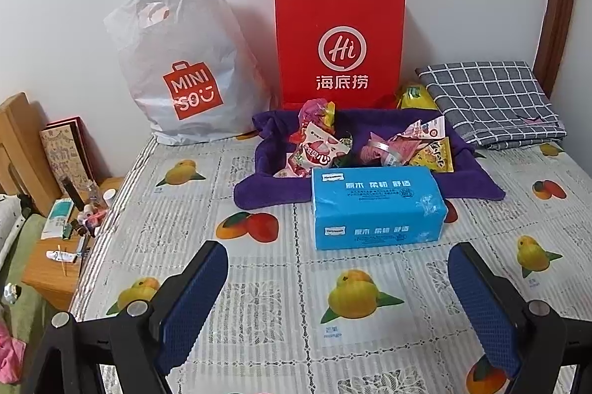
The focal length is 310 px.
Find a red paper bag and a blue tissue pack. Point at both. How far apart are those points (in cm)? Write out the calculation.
Red paper bag: pixel (341, 46), depth ≈ 50.6 cm
Blue tissue pack: pixel (375, 207), depth ≈ 33.0 cm
Offset in the image plane ≈ 25.4 cm
Depth offset = 50.6 - 33.0 = 17.6 cm
Straight-line distance = sqrt(offset in the image plane^2 + depth offset^2) = sqrt(25.4^2 + 17.6^2) = 30.9 cm
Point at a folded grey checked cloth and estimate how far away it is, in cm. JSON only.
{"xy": [492, 101], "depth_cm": 61.0}
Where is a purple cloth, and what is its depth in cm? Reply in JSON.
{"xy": [269, 188], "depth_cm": 39.9}
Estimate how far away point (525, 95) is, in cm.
63.2
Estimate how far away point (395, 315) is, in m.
0.280
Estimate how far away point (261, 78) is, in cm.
53.9
